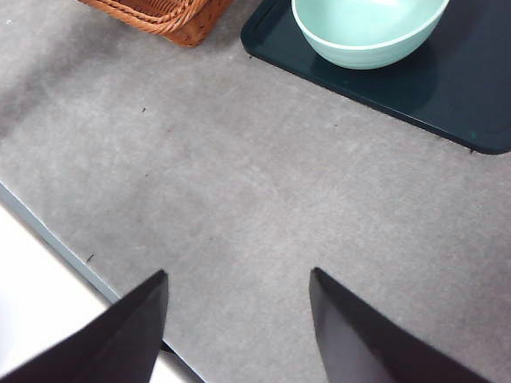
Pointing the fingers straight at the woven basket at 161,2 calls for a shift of 3.4 inches left and 4.1 inches up.
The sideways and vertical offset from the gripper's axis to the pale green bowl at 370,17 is 4.8 inches right and 3.4 inches up.
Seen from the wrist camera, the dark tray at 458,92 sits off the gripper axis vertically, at 1.1 inches up.
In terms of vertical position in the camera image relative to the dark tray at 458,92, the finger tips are further down.
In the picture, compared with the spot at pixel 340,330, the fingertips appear higher.
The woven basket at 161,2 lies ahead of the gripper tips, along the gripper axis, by 15.7 inches.
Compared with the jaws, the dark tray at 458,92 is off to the right.
